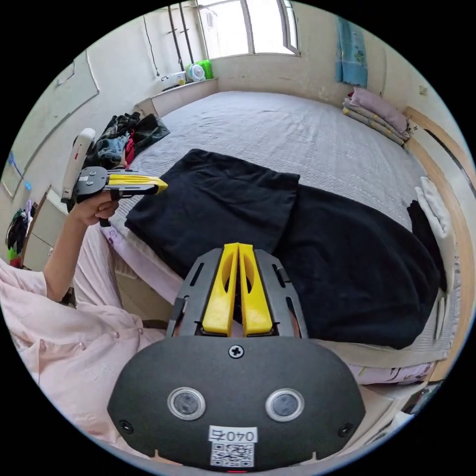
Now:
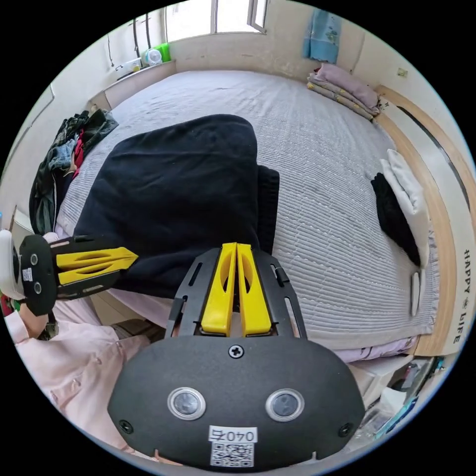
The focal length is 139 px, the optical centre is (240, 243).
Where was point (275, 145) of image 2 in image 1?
[326, 169]
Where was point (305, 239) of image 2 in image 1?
hidden
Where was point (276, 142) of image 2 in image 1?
[327, 167]
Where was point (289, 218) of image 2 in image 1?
hidden
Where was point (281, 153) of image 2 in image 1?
[333, 178]
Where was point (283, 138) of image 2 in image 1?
[332, 164]
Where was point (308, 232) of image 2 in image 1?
hidden
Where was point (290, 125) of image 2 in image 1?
[336, 151]
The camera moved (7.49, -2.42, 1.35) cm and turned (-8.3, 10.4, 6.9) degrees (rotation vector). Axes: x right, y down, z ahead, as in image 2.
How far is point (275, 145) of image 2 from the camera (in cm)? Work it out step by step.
Match in image 1: (326, 169)
Lens distortion: too large to triangulate
Depth ≈ 35.4 cm
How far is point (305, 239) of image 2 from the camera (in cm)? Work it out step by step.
Match in image 1: hidden, so can't triangulate
Depth ≈ 26.4 cm
